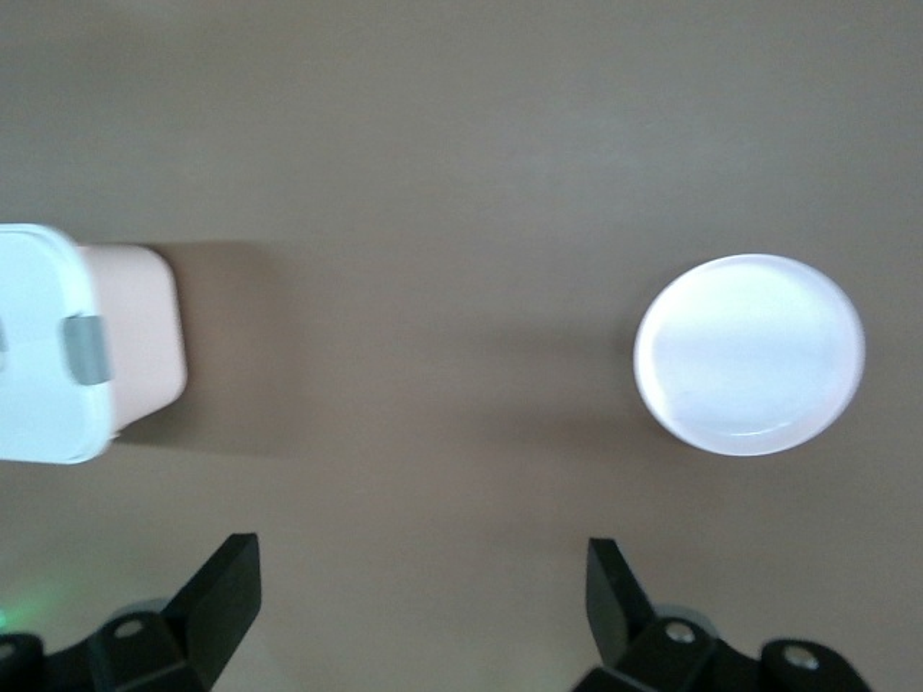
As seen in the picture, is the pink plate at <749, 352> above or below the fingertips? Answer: Above.
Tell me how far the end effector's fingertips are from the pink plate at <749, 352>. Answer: 0.443m.
